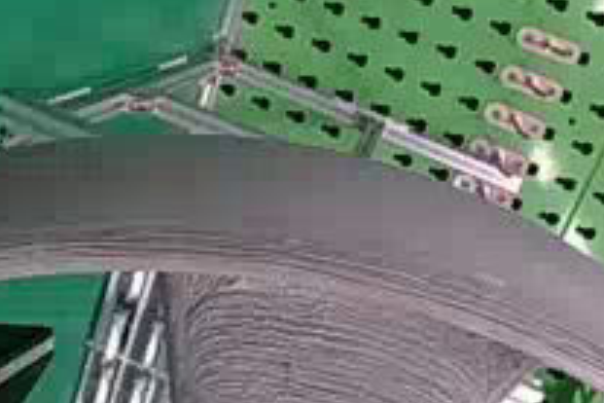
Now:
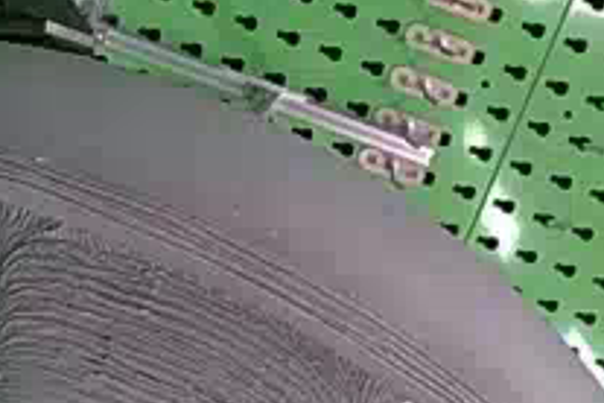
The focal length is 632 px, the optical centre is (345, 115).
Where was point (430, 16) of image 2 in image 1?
[523, 58]
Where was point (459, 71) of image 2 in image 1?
[548, 108]
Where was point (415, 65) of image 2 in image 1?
[507, 101]
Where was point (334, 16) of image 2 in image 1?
[435, 56]
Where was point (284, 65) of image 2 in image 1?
[389, 98]
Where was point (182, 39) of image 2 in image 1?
[300, 72]
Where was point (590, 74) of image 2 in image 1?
out of view
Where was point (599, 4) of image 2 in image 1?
out of view
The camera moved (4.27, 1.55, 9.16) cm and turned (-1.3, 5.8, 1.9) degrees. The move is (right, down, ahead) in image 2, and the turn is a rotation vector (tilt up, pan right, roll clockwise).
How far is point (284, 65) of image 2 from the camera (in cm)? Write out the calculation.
Match in image 1: (389, 98)
Lens distortion: small
Without the rotation = (389, 98) rotated by (1.3, -5.8, -1.9) degrees = (324, 83)
Shift in x = 324 − 284 = 40 px
Pixels from centre = 324 − 345 = -21 px
Depth = (focal length × move right − pixels from centre × move ahead) ÷ shift = (632 × 4.27 − (-21) × 9.16) ÷ 40 = (2698.64 − (-192.36)) ÷ 40 = 2891 ÷ 40 = 72.3 cm
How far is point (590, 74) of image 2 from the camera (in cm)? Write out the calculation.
Match in image 1: out of view, so can't triangulate
Estimated depth ≈ 69.2 cm
